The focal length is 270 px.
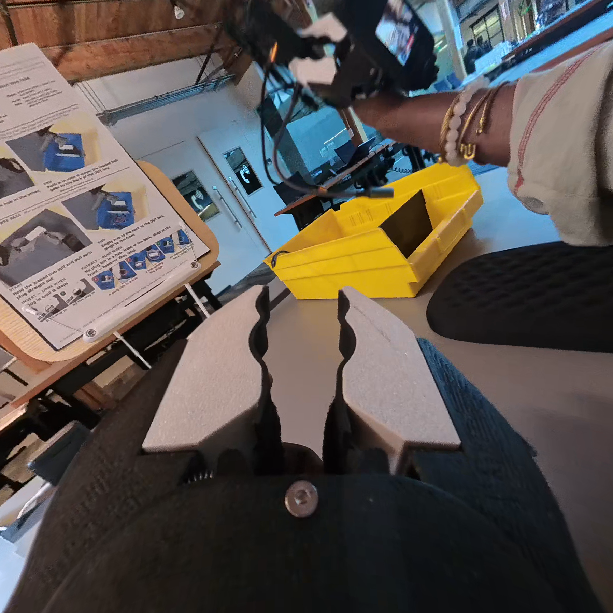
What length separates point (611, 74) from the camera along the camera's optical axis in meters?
0.185

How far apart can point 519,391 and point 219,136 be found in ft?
19.555

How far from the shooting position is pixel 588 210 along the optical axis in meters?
0.215

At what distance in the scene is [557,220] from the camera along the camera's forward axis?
0.782 ft

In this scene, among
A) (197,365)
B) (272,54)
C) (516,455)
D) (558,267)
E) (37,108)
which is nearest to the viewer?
(516,455)

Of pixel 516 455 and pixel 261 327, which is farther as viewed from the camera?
pixel 261 327

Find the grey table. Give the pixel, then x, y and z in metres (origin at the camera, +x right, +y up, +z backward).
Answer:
(530, 401), at (0.140, -0.060, -0.173)

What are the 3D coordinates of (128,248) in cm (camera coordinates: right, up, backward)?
(-30.5, 9.8, -46.9)

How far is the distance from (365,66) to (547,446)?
14.33 inches

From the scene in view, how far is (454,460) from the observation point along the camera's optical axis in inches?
2.31

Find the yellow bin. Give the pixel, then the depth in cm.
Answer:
(370,251), 32.6 cm

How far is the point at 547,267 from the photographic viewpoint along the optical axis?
0.770 feet

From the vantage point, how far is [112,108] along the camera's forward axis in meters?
3.969

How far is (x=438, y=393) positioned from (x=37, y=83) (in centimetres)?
72.5

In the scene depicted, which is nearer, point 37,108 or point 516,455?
point 516,455

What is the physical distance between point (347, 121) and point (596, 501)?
514.9 centimetres

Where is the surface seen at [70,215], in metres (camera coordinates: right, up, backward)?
(-0.381, 0.145, -0.441)

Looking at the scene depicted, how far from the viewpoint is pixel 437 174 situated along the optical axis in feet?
1.372

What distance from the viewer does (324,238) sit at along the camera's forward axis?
597mm

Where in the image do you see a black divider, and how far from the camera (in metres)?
[408,226], 0.425 metres

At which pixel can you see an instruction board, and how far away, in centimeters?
[69, 201], 44.5 centimeters
